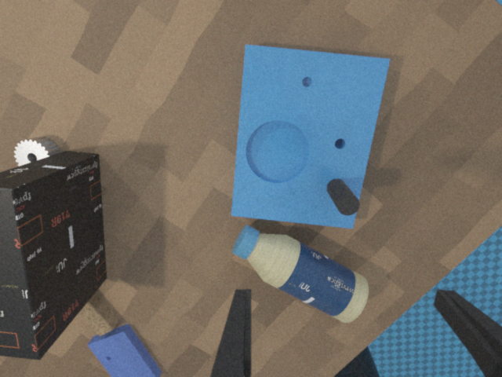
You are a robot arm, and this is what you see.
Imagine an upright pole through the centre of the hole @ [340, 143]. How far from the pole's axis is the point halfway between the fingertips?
1.8 inches
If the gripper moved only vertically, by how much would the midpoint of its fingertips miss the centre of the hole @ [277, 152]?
1.3 inches
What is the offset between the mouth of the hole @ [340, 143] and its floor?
0.6 inches
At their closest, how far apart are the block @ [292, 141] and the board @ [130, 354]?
7.7 inches
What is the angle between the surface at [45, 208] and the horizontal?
90 deg
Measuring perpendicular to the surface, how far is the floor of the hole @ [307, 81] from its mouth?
0.2 inches
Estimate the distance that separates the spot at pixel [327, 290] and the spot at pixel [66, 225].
9.2 inches
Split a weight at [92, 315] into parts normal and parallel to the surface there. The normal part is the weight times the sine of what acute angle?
89 deg
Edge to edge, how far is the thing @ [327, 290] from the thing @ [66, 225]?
5.4 inches
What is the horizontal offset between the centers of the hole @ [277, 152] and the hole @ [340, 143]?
2.1 inches
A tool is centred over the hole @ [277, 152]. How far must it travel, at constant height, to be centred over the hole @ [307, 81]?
2.4 inches
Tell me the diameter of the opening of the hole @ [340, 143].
0.4 inches
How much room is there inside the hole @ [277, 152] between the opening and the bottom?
0.2 inches
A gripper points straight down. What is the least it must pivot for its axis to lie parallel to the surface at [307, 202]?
90 deg
